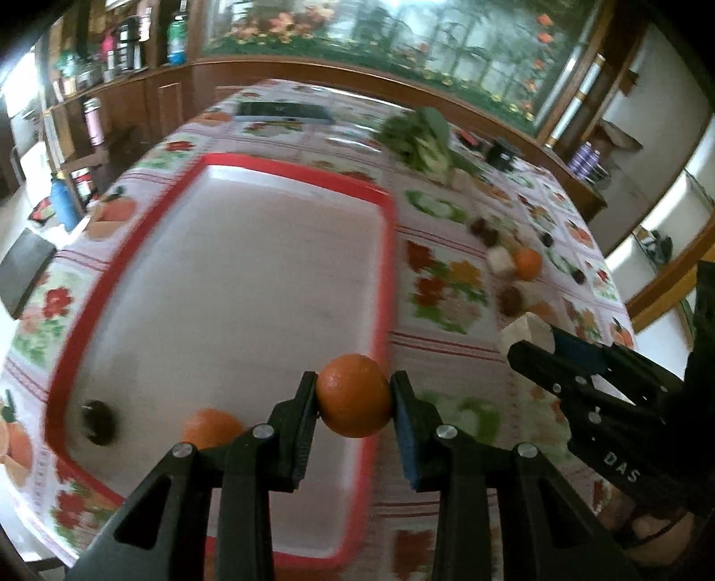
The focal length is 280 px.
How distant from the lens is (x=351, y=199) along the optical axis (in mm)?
257

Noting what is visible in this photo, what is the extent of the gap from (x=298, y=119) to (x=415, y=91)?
3.025 feet

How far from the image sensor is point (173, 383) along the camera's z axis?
5.56 inches

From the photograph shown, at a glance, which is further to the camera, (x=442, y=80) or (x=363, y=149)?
(x=442, y=80)

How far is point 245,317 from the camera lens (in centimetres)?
17.8

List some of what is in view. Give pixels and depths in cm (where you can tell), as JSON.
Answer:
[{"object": "red tray", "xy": [384, 286], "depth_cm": 18.9}, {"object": "dark fruit", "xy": [98, 421]}]

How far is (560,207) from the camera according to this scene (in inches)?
17.96

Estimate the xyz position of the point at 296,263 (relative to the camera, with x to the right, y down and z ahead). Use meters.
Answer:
(-0.045, -0.035, 0.212)

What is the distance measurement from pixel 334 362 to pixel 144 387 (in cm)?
13.2

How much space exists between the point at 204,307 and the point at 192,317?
1.2cm

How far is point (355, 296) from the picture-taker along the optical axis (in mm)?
209

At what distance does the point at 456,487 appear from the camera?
2.15 inches

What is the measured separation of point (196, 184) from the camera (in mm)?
225

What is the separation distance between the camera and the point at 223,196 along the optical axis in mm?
232

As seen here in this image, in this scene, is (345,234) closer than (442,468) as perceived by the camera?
No

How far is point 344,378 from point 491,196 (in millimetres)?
410

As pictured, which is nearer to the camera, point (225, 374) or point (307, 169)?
point (225, 374)

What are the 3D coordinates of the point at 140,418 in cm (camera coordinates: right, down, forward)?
(-13.3, 6.8, 12.2)
